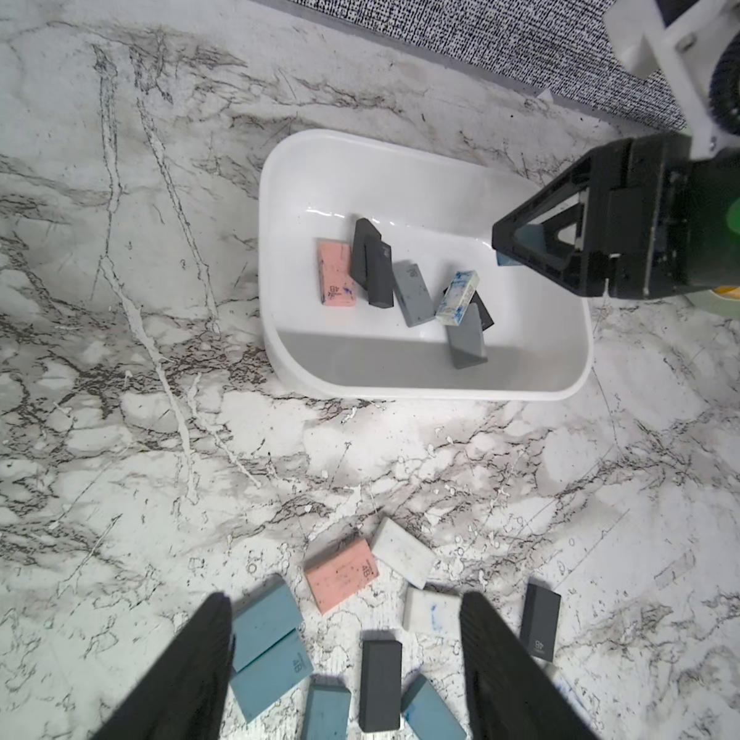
For alignment with the blue eraser at (282, 666), what lateral step should the arm take? Give it in m.

0.032 m left

For alignment with the white eraser at (397, 548), what lateral step should the arm take? Give it in m.

0.039 m right

For alignment with the pink eraser at (335, 579), what lateral step should the arm take? Give it in m.

0.002 m left

How far ahead of the fingertips, along the approach axis, is the blue eraser at (282, 666)? Give it in m.

0.079 m

how far forward along the tool axis is the white eraser at (397, 548) relative to the finger tips
Give it in m.

0.133 m

How far in front of the end effector tip, along its axis, is the pink eraser at (335, 579)? Give it in m.

0.113 m

